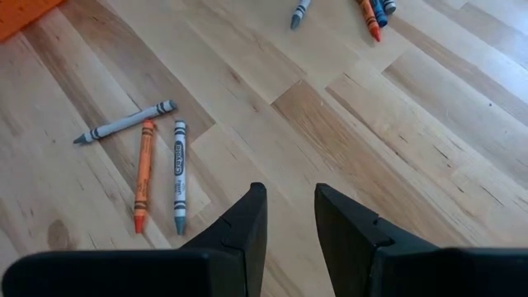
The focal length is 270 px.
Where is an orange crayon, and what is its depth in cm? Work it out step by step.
Pixel: (147, 132)
Edges: (138, 233), (148, 119)
Size in the image = √((148 - 138)² + (233 - 119)²) = 114 px
True size ≈ 9.3 cm
Distance from the camera = focal length × true size / size in the image = 270 × 9.3 / 114 = 22.0 cm
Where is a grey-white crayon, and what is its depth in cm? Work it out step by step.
Pixel: (166, 106)
Edges: (73, 142), (175, 103)
Size in the image = √((175 - 73)² + (142 - 103)²) = 109 px
True size ≈ 9.5 cm
Distance from the camera = focal length × true size / size in the image = 270 × 9.5 / 109 = 23.5 cm
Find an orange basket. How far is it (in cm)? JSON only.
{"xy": [21, 15], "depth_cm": 26.8}
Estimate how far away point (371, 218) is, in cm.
7.3
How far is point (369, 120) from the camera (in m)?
0.219
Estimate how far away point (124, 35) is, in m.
0.266
